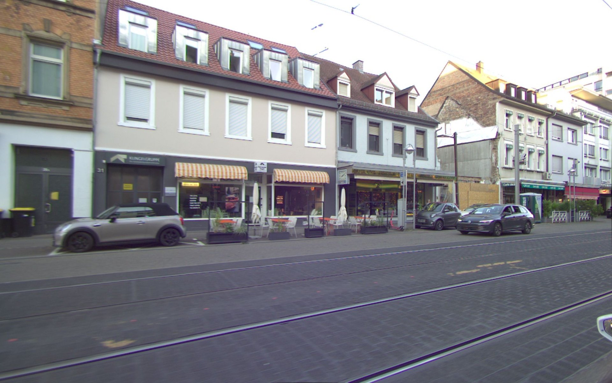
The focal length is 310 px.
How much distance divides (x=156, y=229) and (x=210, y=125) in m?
6.69

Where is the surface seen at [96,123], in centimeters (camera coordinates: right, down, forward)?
(-892, -285, 1323)

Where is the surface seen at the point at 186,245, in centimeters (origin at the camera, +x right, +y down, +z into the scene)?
(-418, 171, 1080)

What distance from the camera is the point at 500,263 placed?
7.02 meters

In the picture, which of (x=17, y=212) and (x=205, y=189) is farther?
(x=205, y=189)

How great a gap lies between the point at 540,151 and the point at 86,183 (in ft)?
126

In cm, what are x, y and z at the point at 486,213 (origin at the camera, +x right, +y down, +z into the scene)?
(840, 86, 1475)

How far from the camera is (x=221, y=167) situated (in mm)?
15391

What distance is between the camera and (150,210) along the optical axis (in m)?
11.7

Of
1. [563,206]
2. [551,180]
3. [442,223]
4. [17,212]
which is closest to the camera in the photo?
[17,212]

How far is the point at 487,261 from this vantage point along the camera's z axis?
7198mm

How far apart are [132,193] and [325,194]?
1019 cm

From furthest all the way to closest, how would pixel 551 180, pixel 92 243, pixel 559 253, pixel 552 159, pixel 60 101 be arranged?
pixel 552 159 > pixel 551 180 > pixel 60 101 > pixel 92 243 > pixel 559 253

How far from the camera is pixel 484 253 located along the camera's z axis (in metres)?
8.34

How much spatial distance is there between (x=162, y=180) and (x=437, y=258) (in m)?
12.1

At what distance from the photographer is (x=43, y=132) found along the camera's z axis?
1231 centimetres

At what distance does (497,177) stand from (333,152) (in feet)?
59.2

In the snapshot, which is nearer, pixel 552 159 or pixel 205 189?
pixel 205 189

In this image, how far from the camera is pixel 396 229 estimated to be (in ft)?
53.7

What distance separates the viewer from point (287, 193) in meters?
24.1

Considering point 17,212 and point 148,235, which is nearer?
point 148,235

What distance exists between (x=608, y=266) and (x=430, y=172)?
49.1ft

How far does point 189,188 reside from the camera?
66.1ft
